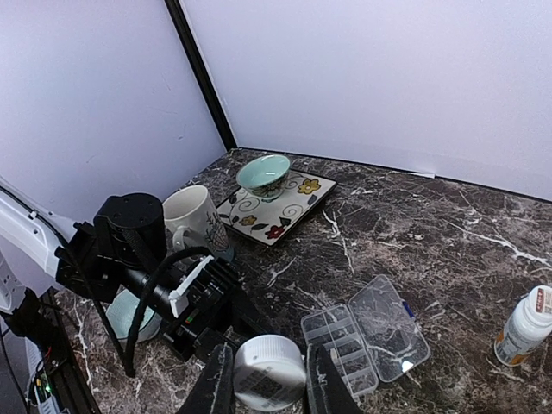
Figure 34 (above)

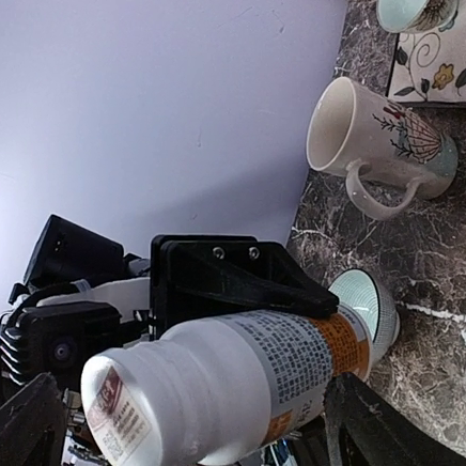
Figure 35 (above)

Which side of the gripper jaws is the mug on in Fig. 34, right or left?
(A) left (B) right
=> A
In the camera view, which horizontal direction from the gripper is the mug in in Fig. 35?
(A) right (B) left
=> A
